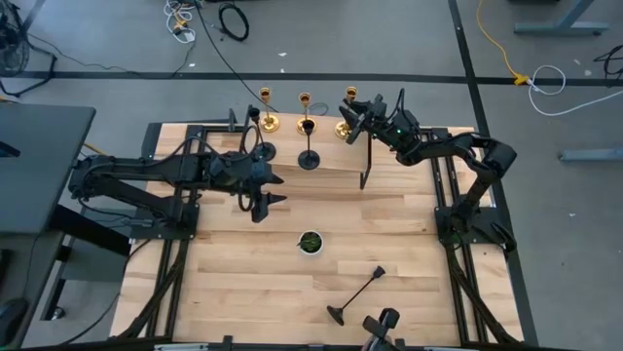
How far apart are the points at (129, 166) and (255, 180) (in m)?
0.267
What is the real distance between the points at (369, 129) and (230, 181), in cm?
44.9
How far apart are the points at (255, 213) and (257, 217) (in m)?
0.012
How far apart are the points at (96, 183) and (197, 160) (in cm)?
22.4
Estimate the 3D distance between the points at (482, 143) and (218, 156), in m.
0.616
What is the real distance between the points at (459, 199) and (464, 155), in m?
0.224
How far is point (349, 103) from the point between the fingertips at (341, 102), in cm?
2.8
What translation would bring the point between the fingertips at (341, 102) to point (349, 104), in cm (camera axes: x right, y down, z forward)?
2.8, 0.4, 1.0
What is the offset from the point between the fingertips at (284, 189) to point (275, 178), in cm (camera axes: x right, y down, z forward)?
-2.3, -2.9, -0.8
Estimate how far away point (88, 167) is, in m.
0.702
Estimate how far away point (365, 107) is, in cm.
93.4
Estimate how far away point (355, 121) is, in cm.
89.1
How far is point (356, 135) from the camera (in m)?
0.873
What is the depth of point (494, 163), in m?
0.687
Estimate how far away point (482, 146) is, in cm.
75.8
